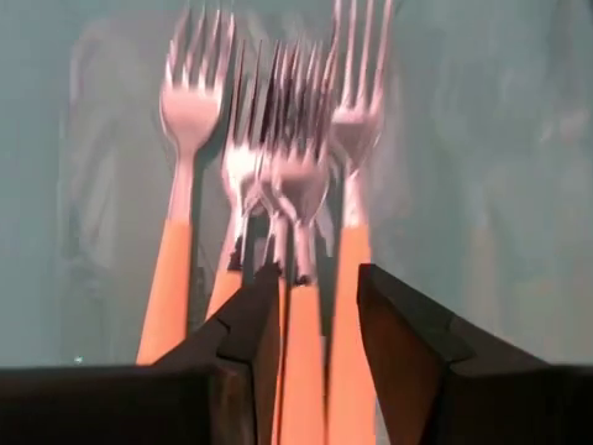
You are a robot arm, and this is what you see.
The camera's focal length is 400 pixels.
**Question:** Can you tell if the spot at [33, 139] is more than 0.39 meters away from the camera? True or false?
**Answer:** false

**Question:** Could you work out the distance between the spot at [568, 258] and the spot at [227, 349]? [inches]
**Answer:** 6.5 inches

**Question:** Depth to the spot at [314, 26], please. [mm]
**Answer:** 172 millimeters

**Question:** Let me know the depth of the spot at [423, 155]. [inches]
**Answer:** 6.8 inches

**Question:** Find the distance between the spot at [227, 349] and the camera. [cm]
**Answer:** 6.3 centimeters

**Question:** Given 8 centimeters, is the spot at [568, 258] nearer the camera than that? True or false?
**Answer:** false

